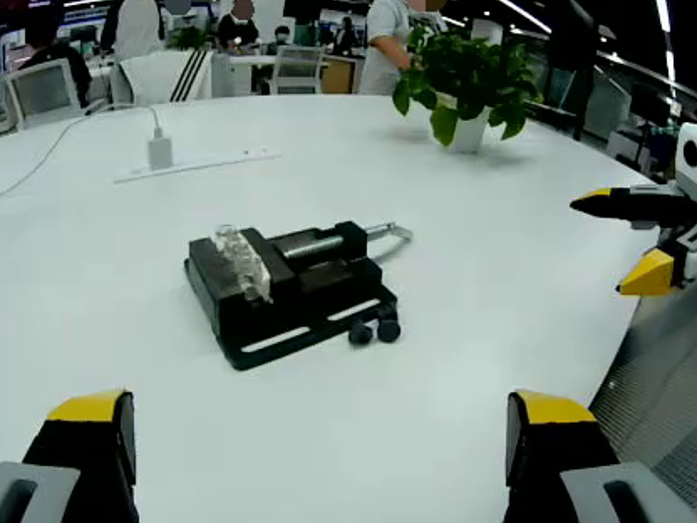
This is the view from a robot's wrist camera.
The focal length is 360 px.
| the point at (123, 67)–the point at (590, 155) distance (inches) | 74 |
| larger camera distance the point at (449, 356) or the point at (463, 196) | point at (463, 196) |
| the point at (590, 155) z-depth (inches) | 51 |
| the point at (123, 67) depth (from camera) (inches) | 32 |
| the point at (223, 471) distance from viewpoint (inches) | 6 |
